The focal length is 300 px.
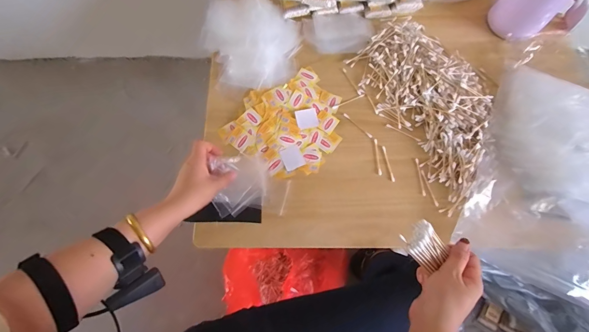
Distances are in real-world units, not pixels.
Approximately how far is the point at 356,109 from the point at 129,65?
1.067 m

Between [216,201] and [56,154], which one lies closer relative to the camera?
[216,201]

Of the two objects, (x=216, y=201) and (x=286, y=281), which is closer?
(x=216, y=201)

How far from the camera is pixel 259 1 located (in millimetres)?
629

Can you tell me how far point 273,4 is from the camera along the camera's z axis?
0.649 meters

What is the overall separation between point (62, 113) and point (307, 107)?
110.1 centimetres

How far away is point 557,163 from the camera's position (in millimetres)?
518

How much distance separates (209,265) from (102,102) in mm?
799

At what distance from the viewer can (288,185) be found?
1.859 feet

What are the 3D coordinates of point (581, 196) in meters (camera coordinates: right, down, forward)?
(0.480, 0.050, 0.513)

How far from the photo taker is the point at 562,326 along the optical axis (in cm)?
100.2

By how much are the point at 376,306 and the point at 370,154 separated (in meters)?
0.263

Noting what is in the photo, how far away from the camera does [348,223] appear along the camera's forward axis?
544 mm

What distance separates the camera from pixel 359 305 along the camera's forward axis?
509 mm

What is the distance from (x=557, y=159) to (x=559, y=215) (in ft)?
0.310

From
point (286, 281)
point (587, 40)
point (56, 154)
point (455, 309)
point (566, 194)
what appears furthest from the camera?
point (587, 40)

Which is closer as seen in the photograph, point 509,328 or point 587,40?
point 509,328

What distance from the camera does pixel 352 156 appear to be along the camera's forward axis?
58.0cm

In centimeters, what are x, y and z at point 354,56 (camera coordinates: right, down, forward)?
(12.6, -23.2, 63.5)

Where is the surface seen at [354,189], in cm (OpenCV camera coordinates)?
(11.1, 4.3, 56.2)

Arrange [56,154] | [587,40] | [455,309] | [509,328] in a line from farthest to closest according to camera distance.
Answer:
1. [587,40]
2. [56,154]
3. [509,328]
4. [455,309]

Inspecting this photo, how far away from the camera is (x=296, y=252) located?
0.870m

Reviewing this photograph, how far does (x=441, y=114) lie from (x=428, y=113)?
0.074 ft
